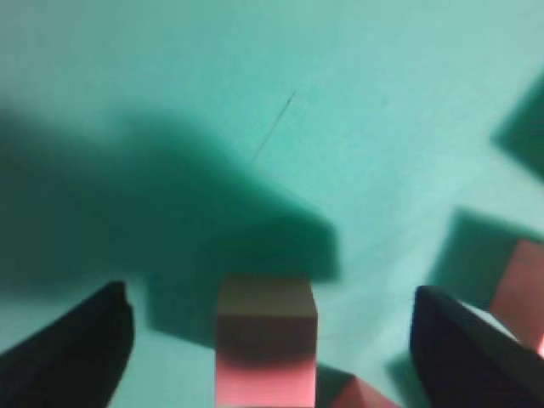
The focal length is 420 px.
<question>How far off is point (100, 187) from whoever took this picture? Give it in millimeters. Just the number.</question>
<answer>147</answer>
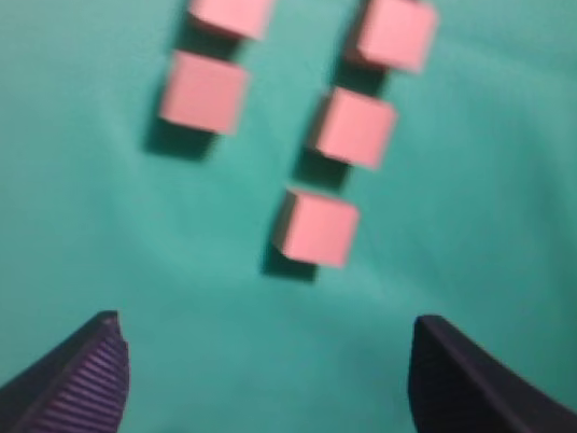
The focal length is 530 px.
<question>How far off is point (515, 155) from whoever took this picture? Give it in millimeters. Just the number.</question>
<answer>306</answer>
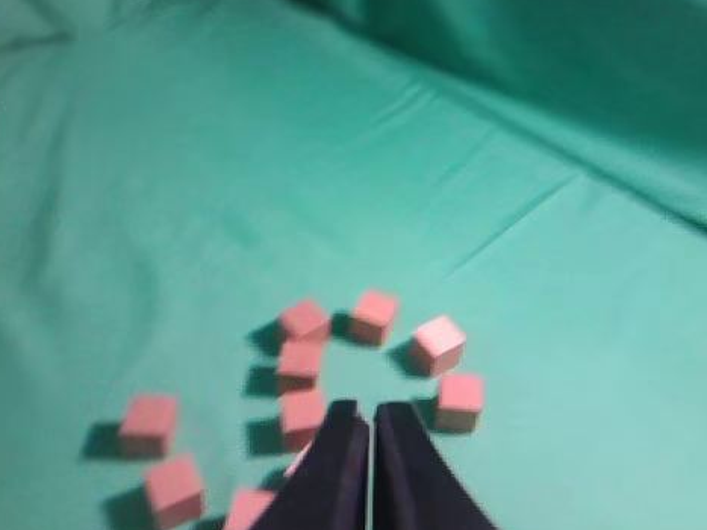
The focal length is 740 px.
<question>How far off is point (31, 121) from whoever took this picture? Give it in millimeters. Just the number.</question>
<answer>844</answer>
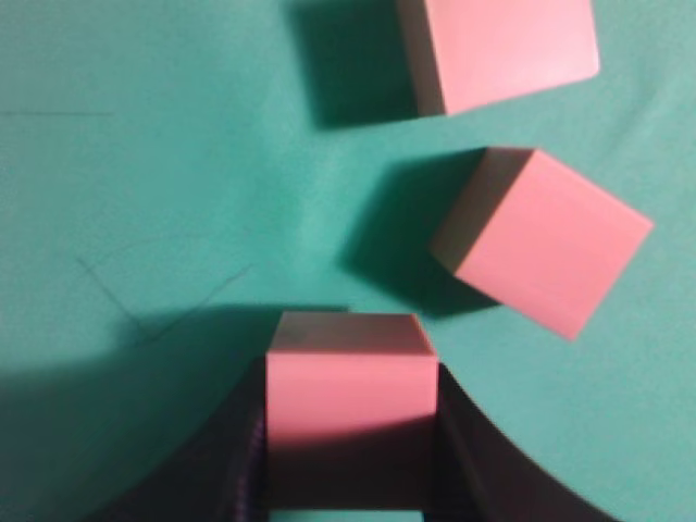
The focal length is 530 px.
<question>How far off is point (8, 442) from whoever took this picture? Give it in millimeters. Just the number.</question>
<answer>143</answer>
